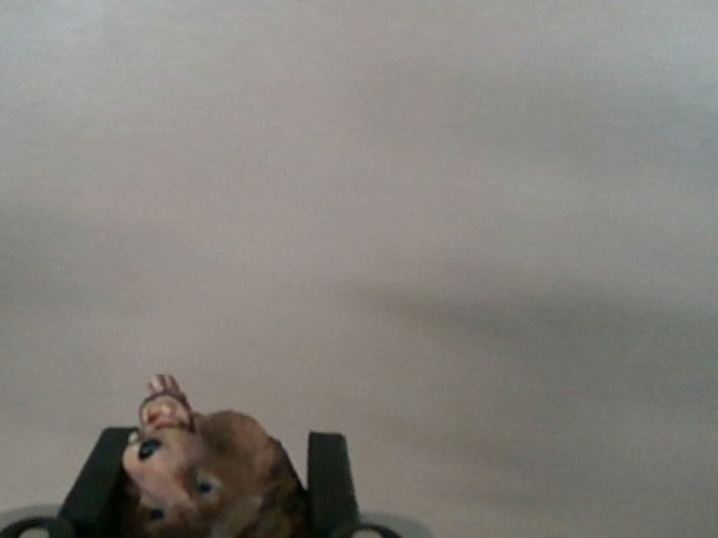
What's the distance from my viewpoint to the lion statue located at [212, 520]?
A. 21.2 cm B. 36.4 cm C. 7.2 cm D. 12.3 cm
D
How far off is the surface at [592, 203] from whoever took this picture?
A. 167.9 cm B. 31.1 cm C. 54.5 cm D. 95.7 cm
B
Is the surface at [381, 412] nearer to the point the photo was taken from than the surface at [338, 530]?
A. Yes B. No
B
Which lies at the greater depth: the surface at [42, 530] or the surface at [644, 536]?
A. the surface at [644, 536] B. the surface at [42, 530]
A
